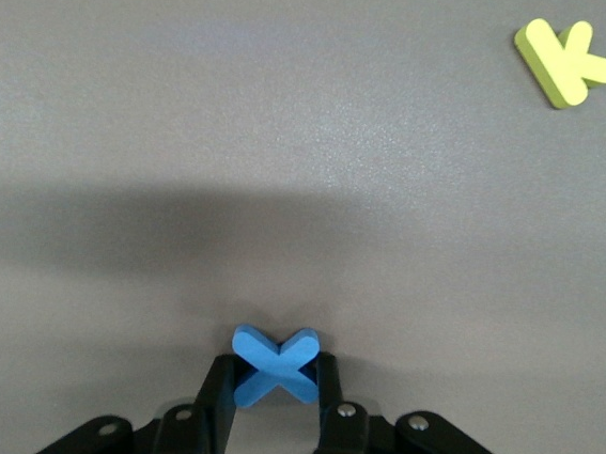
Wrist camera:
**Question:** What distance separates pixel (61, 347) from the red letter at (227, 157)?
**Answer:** Not found.

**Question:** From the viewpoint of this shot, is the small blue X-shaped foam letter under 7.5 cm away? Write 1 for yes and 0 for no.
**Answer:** 0

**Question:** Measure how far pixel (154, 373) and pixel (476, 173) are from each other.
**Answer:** 13.8 cm.

